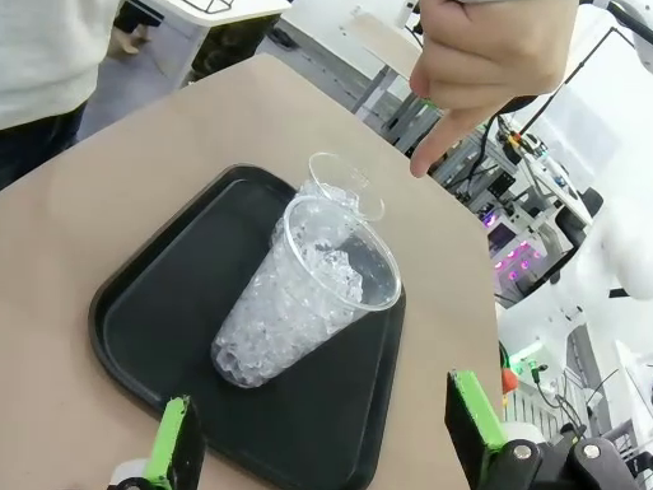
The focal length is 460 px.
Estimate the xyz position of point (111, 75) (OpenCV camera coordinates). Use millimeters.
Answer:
(-1051, -833, 1993)

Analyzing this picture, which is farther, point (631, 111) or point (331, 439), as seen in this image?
point (631, 111)

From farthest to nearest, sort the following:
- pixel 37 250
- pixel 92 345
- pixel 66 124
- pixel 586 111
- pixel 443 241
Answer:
pixel 586 111
pixel 443 241
pixel 66 124
pixel 37 250
pixel 92 345

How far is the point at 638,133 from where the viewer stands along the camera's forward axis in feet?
11.359

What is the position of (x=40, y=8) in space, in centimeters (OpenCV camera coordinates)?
(-27.7, -23.1, 34.5)

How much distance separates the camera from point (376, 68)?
12.089 ft

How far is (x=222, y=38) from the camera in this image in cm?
202.9

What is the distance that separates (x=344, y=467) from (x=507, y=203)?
2577 millimetres

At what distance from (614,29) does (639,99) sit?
737 millimetres

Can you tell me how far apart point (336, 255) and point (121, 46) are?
2.349 m

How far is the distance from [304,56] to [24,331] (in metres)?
3.647

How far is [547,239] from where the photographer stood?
10.378 ft

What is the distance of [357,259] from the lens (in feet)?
1.093

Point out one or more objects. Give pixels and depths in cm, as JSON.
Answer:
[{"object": "cups", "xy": [308, 295], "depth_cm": 27.3}]

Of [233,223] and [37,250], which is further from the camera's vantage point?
[233,223]

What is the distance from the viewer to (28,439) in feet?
0.757

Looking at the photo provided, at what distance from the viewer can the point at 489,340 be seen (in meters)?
0.648

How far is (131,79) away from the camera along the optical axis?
206.1 centimetres
